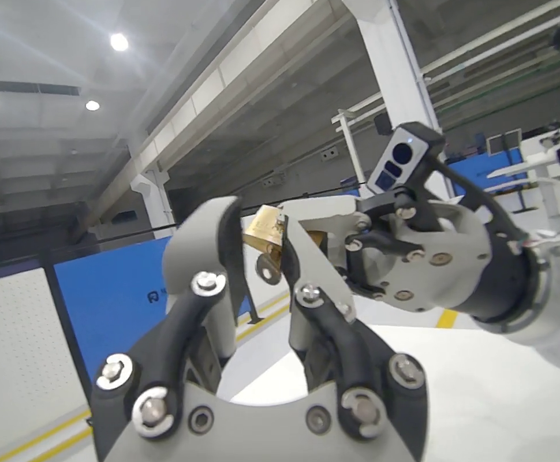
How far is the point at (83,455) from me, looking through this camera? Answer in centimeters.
The depth is 131.9 cm.
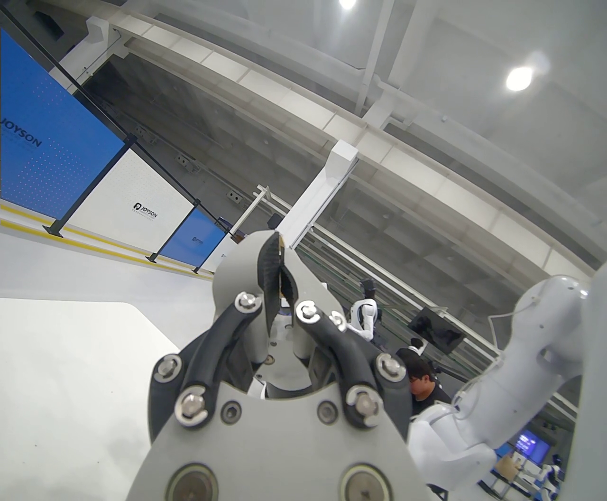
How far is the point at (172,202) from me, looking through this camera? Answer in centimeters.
The depth is 306.9 cm.
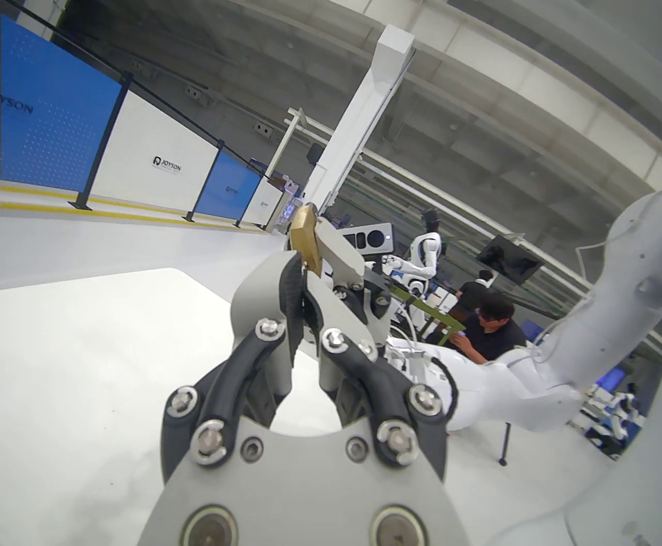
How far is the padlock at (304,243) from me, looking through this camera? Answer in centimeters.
The depth is 13.9 cm.
